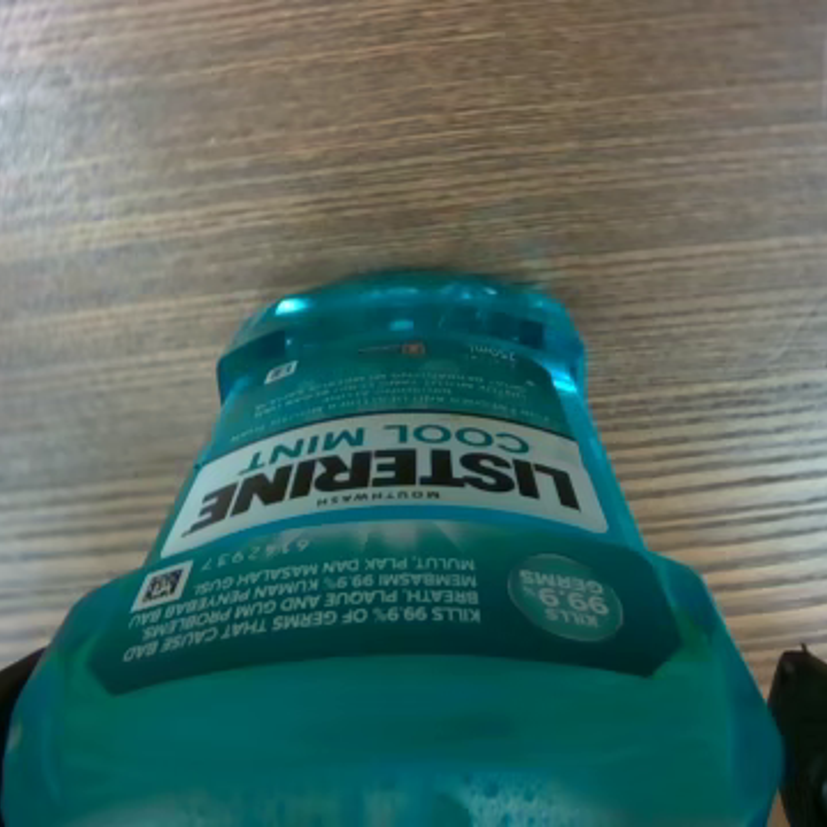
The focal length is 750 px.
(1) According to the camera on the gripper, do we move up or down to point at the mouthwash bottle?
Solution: Up
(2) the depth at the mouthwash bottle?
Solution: About 6.5 centimetres
